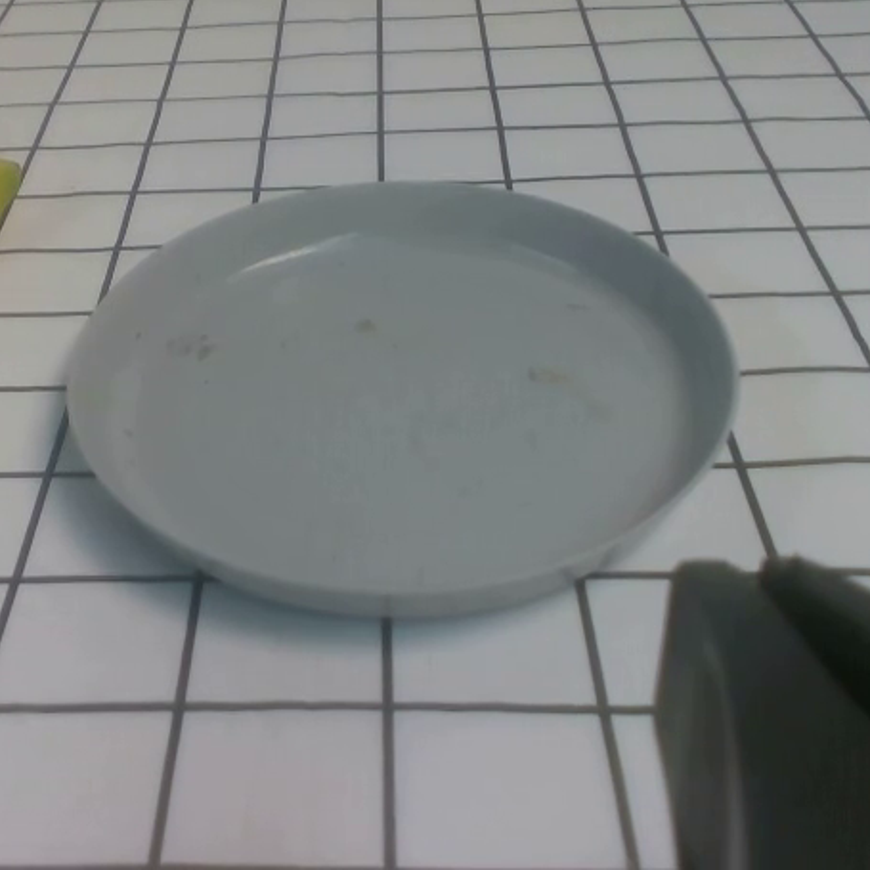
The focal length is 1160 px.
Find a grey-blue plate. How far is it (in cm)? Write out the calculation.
Location: (394, 383)
Edges: (65, 399), (735, 399)
Apparent size = 735 − 65 = 670 px
Actual size ≈ 18.3 cm
Distance = focal length × actual size / apparent size = 1160 × 18.3 / 670 = 31.7 cm
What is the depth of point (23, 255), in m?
0.421
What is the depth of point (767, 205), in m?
0.415
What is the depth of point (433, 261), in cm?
39.7
